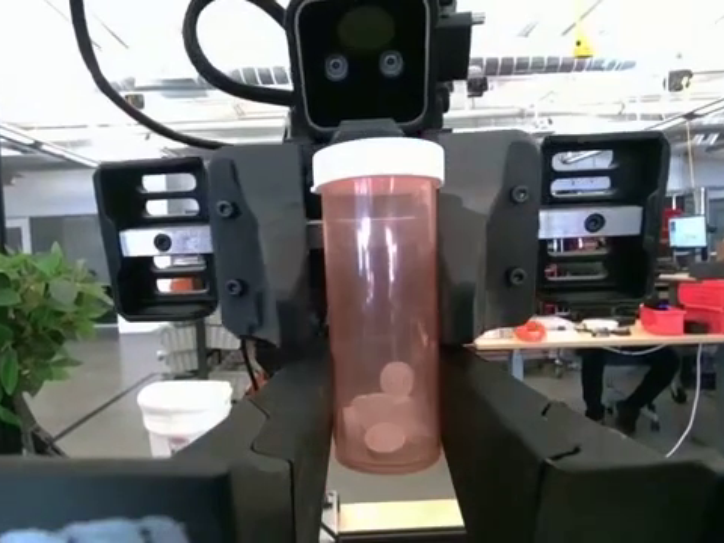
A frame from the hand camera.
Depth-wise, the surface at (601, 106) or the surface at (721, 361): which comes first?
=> surface at (721, 361)
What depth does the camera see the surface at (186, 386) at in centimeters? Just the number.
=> 239
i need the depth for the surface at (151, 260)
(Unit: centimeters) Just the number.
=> 17
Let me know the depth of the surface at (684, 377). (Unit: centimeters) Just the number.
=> 314
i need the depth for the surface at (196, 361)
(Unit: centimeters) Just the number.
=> 264
